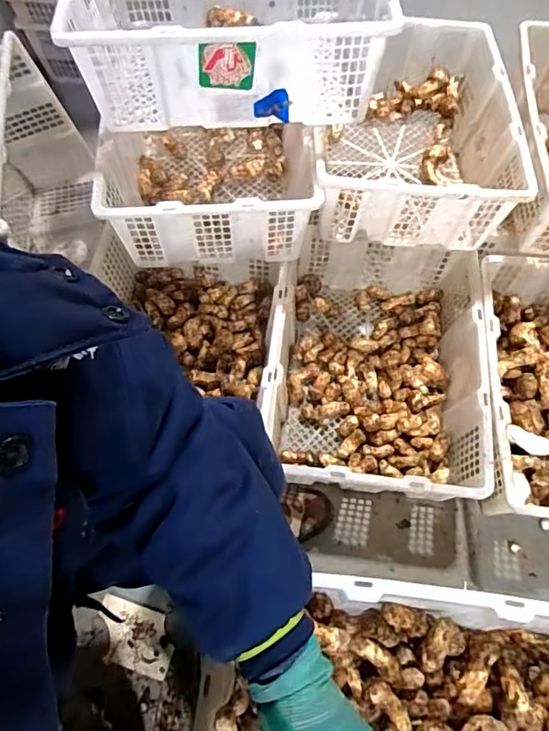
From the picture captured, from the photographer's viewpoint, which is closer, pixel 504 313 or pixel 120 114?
pixel 120 114

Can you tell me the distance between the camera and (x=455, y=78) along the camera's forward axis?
3.379 feet

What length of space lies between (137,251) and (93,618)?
60.3cm

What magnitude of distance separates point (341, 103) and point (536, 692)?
84.4 cm

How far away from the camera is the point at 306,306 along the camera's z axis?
1038mm

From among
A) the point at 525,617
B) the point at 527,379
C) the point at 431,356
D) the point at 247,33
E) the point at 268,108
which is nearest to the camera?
the point at 525,617

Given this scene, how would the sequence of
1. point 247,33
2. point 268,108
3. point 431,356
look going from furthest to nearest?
point 431,356
point 268,108
point 247,33

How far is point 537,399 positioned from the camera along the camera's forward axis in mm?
871

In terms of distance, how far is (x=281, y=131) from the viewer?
40.73 inches

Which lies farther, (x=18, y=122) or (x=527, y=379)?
(x=18, y=122)

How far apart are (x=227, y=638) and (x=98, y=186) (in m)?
0.679

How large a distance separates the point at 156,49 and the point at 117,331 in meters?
0.655

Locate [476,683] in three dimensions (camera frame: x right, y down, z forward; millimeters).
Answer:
(227, 358, 565)

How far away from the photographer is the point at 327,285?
1.086m

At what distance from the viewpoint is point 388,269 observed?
3.362 feet

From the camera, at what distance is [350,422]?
92.8 cm

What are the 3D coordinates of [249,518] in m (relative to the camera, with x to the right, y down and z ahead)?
(-0.019, 0.115, 0.376)

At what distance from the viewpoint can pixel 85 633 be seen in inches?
30.62

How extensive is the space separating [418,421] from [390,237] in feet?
1.115

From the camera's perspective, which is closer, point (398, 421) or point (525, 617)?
point (525, 617)

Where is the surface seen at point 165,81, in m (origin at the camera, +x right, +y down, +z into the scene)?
(-0.161, -0.421, 0.743)

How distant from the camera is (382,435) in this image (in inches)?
36.11

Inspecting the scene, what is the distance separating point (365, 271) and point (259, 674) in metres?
0.823
